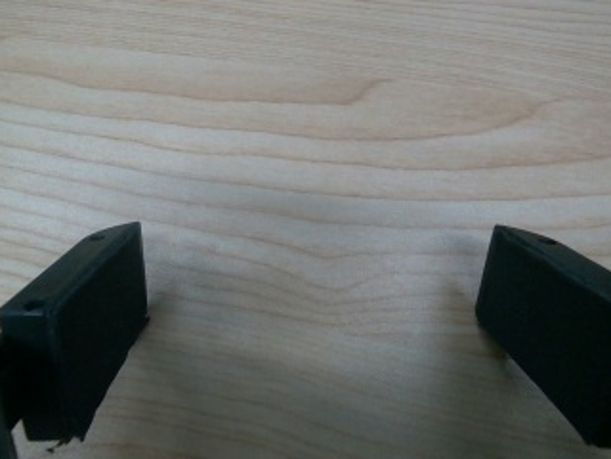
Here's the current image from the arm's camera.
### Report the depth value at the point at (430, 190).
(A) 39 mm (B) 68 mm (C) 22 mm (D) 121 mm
(D)

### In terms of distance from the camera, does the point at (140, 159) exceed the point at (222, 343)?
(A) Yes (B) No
(A)

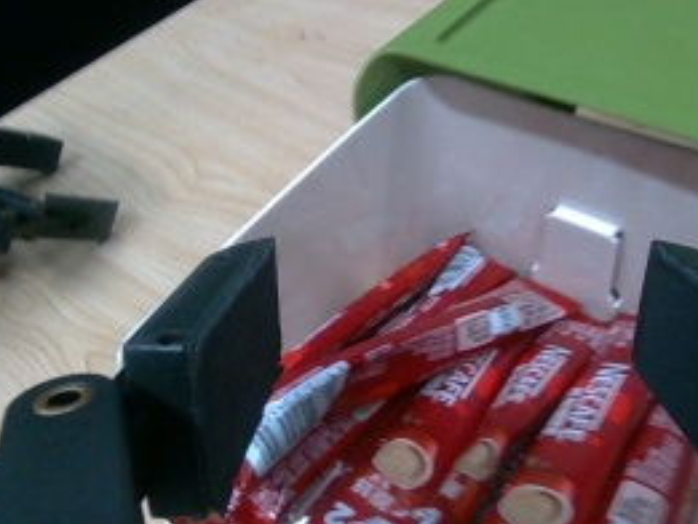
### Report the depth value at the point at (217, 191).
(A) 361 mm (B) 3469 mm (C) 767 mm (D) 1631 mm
(A)

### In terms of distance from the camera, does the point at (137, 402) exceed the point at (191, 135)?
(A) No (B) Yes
(A)

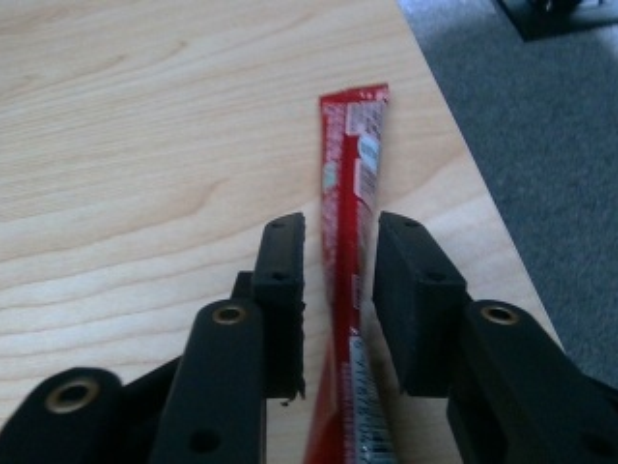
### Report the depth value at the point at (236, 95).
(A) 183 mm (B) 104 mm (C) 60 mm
(A)

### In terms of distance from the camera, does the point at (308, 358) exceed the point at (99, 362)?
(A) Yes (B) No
(B)

